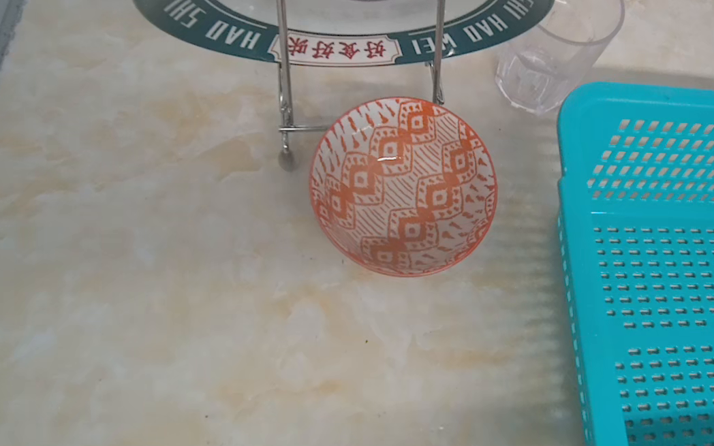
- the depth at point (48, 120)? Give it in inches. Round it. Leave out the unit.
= 14
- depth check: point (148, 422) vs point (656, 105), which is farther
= point (148, 422)
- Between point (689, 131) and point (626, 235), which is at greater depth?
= point (626, 235)
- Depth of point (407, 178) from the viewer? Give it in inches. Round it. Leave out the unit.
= 13
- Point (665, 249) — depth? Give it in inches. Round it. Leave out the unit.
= 13
